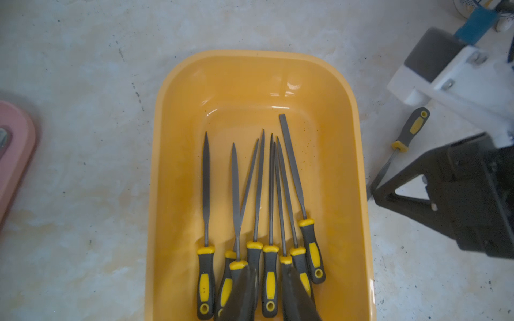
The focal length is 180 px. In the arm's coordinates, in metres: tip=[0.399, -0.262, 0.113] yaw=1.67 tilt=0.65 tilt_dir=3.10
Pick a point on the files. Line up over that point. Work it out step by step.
Files: at (271, 194)
Where the gripper would land: (252, 236)
Gap right in the picture ~ 0.020 m
Gap up in the picture ~ 0.040 m
Picture right, in the arm's axes = (cos(yaw), sin(yaw)) = (cos(1.67), sin(1.67)) = (-0.099, 0.995)
Picture up, in the arm's axes = (-sin(yaw), cos(yaw)) = (-0.995, -0.099)
Move = gap right * picture right + gap up * picture up = 0.020 * (-0.099, 0.995) + 0.040 * (-0.995, -0.099) = (-0.042, 0.016) m
Target = tip + move = (0.399, -0.262) + (-0.042, 0.016) = (0.357, -0.246) m
Length of the move = sqrt((-0.042)**2 + 0.016**2) = 0.045 m
Lined up before moving (within 0.02 m)? 0.045 >= 0.02, so no
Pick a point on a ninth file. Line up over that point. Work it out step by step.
Ninth file: at (411, 127)
Where the gripper would land: (252, 236)
Gap right in the picture ~ 0.189 m
Gap up in the picture ~ 0.115 m
Picture right, in the arm's axes = (cos(yaw), sin(yaw)) = (cos(1.67), sin(1.67)) = (-0.099, 0.995)
Picture up, in the arm's axes = (-sin(yaw), cos(yaw)) = (-0.995, -0.099)
Move = gap right * picture right + gap up * picture up = 0.189 * (-0.099, 0.995) + 0.115 * (-0.995, -0.099) = (-0.133, 0.177) m
Target = tip + move = (0.399, -0.262) + (-0.133, 0.177) = (0.266, -0.085) m
Length of the move = sqrt((-0.133)**2 + 0.177**2) = 0.221 m
Lined up before moving (within 0.02 m)? 0.221 >= 0.02, so no
